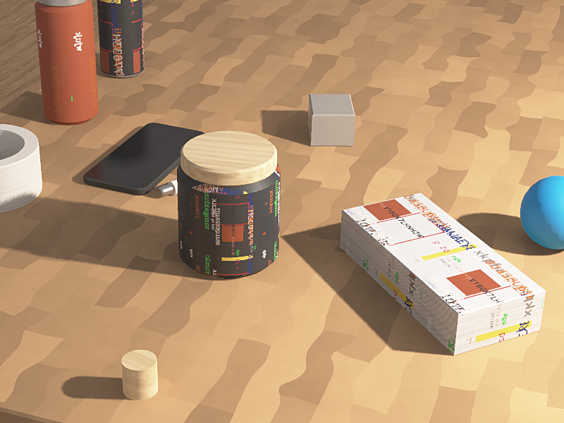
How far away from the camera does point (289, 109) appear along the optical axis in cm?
132.9

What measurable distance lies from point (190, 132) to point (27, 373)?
1.430ft

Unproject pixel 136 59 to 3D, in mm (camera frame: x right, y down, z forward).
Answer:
(-175, -183, 1392)

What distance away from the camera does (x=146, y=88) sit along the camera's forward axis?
1.38 m

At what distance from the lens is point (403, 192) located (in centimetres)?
115.4

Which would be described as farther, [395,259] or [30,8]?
[30,8]

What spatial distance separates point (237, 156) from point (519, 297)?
0.854 feet

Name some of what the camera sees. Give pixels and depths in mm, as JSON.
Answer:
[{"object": "block", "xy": [330, 120], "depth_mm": 1228}, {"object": "cylinder", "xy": [139, 374], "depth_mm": 841}]

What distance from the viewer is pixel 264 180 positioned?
3.191 ft

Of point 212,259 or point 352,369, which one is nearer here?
point 352,369

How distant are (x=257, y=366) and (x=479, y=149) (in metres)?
0.46

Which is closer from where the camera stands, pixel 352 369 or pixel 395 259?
pixel 352 369

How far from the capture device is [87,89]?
126.3 cm

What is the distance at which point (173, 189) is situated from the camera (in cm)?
113.0

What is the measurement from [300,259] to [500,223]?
0.673 ft

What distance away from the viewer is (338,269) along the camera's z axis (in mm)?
1020

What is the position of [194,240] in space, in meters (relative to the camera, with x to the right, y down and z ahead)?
(-0.074, 0.025, 0.989)

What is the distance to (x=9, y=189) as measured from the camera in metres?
1.09
